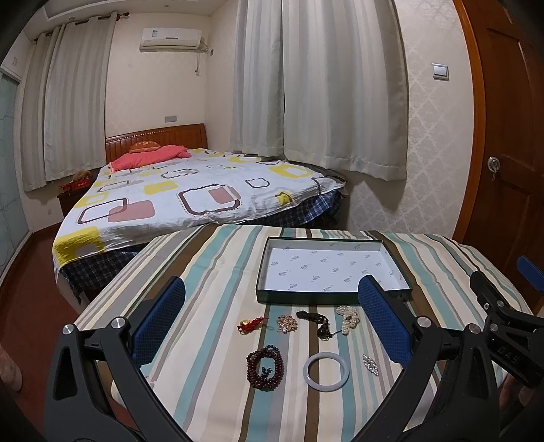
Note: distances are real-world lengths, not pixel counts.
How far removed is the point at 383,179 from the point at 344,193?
0.312 meters

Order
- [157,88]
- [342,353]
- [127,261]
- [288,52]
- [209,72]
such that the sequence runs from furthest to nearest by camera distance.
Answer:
1. [209,72]
2. [157,88]
3. [288,52]
4. [127,261]
5. [342,353]

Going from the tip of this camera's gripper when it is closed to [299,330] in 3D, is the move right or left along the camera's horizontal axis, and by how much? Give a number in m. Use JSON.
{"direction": "right", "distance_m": 0.047}

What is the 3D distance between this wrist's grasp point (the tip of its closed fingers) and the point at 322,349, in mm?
243

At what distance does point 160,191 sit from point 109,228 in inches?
15.12

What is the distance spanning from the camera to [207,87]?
2.332 m

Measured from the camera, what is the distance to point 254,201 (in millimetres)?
919

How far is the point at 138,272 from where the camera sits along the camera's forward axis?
0.440m

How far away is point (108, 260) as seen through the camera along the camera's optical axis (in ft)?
1.752

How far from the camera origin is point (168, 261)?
1.628ft

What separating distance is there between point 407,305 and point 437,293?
0.350ft

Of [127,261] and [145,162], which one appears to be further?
[145,162]

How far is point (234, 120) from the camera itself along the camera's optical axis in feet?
5.824

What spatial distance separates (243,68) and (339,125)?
1.159 metres

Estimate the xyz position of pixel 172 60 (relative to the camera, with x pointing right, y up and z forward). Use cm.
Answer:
(-132.3, 210.5, 193.7)

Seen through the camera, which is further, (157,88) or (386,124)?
(157,88)

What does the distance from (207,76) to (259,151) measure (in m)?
1.797

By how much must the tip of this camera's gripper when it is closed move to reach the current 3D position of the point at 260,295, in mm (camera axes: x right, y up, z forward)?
(-22, -109, 245)

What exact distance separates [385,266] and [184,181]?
999 millimetres

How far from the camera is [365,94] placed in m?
0.855

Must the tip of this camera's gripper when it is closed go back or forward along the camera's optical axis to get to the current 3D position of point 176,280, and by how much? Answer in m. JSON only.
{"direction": "back", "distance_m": 0.028}

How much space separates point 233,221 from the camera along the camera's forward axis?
0.818 m

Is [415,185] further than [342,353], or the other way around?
[415,185]

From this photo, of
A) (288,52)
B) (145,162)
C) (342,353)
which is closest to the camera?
(342,353)

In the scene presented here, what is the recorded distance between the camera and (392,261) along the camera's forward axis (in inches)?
17.88

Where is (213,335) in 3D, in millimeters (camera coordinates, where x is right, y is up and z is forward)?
(-99, -196, 304)

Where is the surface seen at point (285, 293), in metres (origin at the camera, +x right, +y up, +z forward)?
(0.025, -0.136, 0.366)
